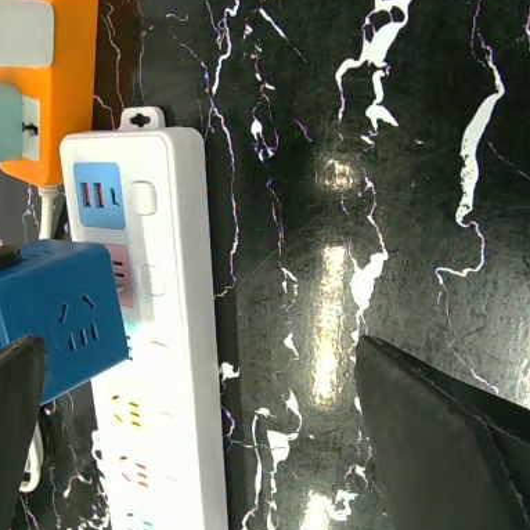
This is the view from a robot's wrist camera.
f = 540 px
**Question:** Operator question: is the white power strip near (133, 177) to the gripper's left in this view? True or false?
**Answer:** true

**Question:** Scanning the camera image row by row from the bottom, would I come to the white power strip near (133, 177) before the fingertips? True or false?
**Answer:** False.

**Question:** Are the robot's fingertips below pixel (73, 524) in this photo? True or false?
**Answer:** False.

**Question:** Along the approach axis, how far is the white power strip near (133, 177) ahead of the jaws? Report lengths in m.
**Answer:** 0.12 m forward.

